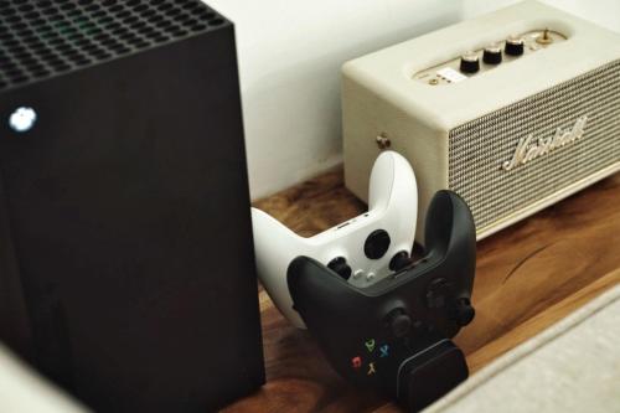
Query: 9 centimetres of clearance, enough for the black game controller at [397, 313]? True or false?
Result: False.
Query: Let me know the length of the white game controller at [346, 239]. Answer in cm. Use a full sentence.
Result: Physically, the white game controller at [346, 239] is about 15.2 centimetres in length.
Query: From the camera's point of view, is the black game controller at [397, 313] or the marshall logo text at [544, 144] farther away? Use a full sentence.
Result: Of the marshall logo text at [544, 144] and the black game controller at [397, 313], the one sitting further away is the marshall logo text.
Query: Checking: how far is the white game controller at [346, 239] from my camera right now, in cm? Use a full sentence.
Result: From where the picture was taken, the white game controller at [346, 239] is about 130.6 centimetres away.
